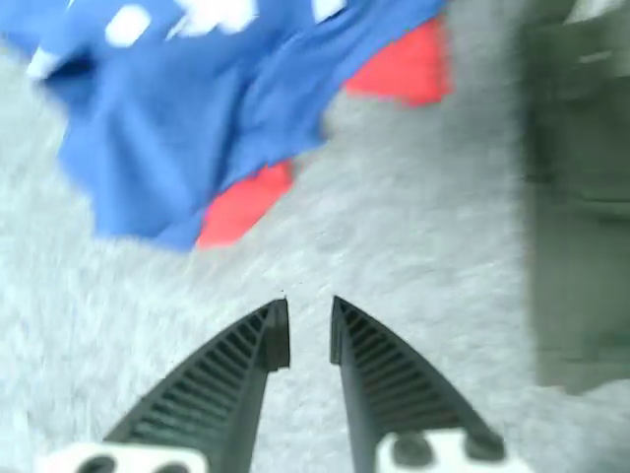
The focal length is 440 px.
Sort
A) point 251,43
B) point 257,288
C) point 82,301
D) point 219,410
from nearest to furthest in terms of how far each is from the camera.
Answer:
1. point 219,410
2. point 251,43
3. point 257,288
4. point 82,301

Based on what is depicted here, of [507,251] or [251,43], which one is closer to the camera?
[251,43]

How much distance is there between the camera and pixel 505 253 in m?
0.223

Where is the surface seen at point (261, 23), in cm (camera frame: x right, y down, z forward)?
(-2.1, -8.5, 17.7)

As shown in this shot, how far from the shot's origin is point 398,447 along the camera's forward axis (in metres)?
0.075

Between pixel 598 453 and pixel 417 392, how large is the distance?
0.198 m

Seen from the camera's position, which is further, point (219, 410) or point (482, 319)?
point (482, 319)

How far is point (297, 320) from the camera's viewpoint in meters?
0.251

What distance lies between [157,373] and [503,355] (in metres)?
0.201

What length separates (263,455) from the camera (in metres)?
0.270

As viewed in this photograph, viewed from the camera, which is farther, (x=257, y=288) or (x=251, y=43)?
(x=257, y=288)

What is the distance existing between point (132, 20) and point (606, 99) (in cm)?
20.5

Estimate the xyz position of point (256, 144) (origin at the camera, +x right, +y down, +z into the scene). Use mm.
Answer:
(-28, -46, 220)

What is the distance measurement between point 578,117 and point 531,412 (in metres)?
0.148

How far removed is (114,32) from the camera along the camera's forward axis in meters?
0.163

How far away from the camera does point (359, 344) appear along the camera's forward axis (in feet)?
0.363

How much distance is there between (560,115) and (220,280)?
0.637ft

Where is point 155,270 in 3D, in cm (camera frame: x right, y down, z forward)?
(-9.4, 2.0, 26.5)

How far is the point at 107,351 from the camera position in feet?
0.921

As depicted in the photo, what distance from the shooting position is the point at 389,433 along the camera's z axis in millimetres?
81

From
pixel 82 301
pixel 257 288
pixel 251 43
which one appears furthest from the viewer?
pixel 82 301

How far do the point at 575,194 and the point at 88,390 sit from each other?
305mm

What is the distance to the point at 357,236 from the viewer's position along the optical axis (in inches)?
9.32
